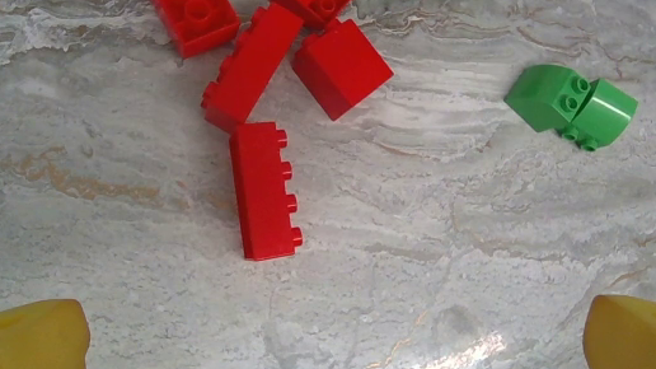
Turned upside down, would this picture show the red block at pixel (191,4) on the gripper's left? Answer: No.
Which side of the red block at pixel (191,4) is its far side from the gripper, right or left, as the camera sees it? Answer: Left.
